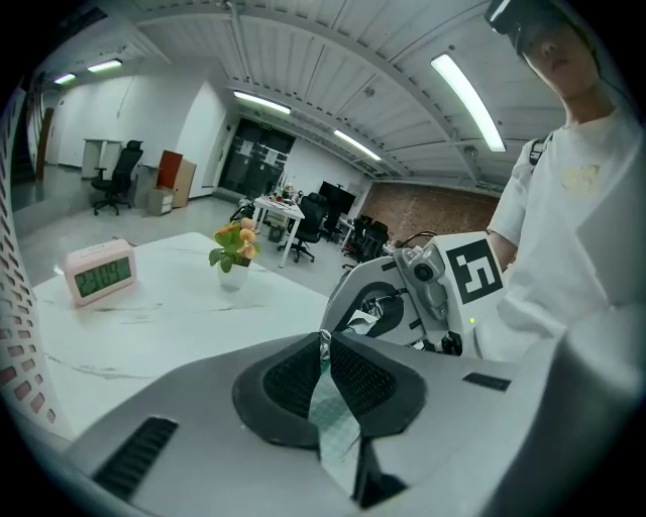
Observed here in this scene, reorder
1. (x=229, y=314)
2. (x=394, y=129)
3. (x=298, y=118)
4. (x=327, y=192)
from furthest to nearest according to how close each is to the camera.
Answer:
(x=327, y=192) → (x=298, y=118) → (x=394, y=129) → (x=229, y=314)

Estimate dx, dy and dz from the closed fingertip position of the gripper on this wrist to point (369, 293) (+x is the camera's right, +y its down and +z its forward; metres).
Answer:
(0.038, -0.018, 0.036)

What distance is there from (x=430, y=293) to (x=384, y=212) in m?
4.33

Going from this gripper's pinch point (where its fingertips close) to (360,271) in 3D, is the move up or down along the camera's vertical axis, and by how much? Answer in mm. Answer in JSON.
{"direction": "up", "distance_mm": 40}

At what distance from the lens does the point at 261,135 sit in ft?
11.25

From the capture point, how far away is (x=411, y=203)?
3.28 meters

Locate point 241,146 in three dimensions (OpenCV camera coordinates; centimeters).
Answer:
(-231.9, -313.1, 343.0)

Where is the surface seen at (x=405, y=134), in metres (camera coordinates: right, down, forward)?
(1.481, -2.249, 2.138)

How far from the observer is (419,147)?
2252mm

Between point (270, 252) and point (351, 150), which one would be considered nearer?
point (270, 252)

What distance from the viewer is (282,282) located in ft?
1.40

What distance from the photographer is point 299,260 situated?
8.079ft

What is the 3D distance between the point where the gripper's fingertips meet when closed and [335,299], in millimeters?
30

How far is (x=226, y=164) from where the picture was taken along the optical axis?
11.511ft

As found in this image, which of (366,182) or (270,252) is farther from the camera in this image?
(366,182)

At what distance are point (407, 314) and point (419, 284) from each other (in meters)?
0.03

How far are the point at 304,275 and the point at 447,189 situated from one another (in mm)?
3331

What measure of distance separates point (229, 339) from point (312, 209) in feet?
8.04

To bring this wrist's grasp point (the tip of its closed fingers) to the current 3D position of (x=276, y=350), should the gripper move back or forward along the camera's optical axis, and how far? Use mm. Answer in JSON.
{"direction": "back", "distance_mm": 36}

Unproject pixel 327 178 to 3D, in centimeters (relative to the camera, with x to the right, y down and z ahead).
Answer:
(10.4, -237.9, 424.5)

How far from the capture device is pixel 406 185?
11.458ft

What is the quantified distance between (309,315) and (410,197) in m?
4.02

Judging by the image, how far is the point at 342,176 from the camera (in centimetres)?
429.7

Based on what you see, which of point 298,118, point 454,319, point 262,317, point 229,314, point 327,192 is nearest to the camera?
point 454,319

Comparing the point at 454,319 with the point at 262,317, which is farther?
the point at 262,317

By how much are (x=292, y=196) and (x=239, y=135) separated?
2900 millimetres

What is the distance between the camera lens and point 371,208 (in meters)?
4.39
